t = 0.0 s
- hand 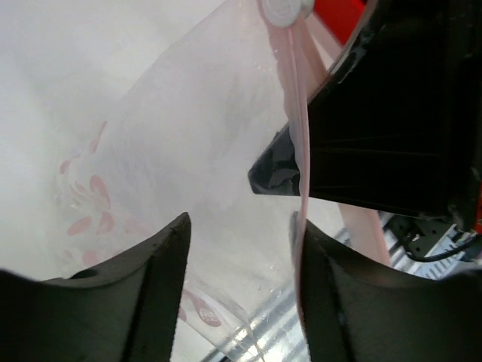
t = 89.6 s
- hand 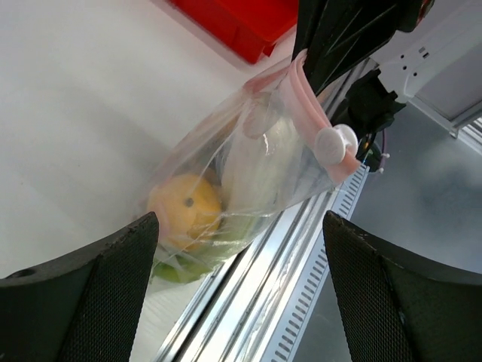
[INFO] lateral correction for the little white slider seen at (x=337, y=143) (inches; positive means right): +1.6
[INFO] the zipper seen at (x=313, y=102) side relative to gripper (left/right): right
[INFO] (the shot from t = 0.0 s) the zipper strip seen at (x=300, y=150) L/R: right
